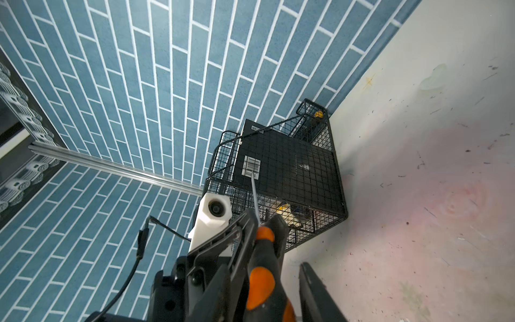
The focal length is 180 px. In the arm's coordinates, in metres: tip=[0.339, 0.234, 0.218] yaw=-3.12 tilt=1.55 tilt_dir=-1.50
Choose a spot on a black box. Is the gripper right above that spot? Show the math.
Black box: pixel (278, 156)
Where the gripper would land: (269, 275)
Offset right in the picture ≈ -0.046 m, after correcting for the viewing angle (in raw pixels, the point is right of the landing spot)
Offset up in the picture ≈ 0.252 m
Picture right, in the arm's axes = (cos(yaw), sin(yaw)) = (cos(-3.12), sin(-3.12)) = (-1.000, -0.022)
Picture up, in the arm's axes = (-sin(yaw), cos(yaw)) = (0.022, -1.000)
Move = offset right × picture right + offset up × picture up = -0.046 × (-1.000, -0.022) + 0.252 × (0.022, -1.000) = (0.052, -0.251) m
New position = tip + move = (0.339, 0.234) + (0.052, -0.251) = (0.391, -0.017) m
Distance to move = √(0.052² + (-0.251)²) = 0.256 m
Lined up (within 0.02 m)? 0.256 ≥ 0.02, so no
